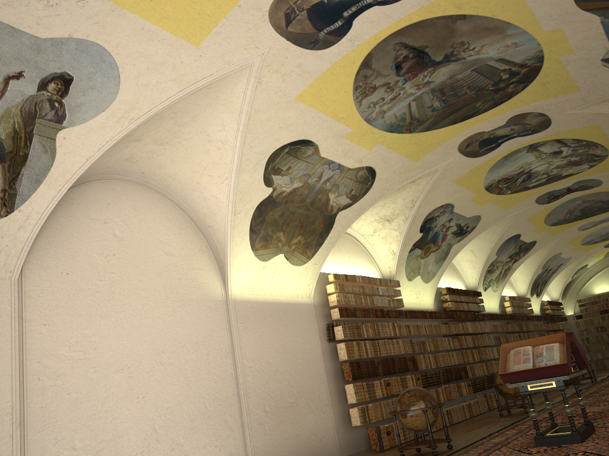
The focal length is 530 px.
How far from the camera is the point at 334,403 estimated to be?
46.1ft

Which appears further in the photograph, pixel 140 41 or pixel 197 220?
pixel 197 220

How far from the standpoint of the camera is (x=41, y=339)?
855cm

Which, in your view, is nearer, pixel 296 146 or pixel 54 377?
pixel 54 377

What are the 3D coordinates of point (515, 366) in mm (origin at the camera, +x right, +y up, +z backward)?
(4031, -2435, -10054)

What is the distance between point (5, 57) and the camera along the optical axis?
7123 millimetres

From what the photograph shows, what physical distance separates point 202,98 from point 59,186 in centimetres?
287

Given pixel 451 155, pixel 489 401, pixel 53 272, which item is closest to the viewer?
pixel 53 272

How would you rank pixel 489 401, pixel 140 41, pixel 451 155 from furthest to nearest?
pixel 489 401 > pixel 451 155 > pixel 140 41

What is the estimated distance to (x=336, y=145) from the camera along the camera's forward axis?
40.0 feet

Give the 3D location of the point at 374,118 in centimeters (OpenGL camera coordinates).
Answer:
(158, 271, -1189)

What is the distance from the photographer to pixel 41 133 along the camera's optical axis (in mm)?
8080

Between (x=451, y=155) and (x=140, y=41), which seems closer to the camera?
(x=140, y=41)

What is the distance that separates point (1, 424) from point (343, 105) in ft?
27.3

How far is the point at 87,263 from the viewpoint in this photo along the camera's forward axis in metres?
9.61

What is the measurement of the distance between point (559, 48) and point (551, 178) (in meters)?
9.46

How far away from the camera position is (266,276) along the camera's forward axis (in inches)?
515

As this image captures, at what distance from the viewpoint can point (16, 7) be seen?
22.1ft

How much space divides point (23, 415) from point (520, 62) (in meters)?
11.1

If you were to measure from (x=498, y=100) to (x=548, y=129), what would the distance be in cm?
291

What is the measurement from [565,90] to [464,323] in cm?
1136

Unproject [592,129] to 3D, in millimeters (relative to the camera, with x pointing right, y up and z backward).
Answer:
(7902, 3005, -14460)

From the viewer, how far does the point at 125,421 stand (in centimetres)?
924
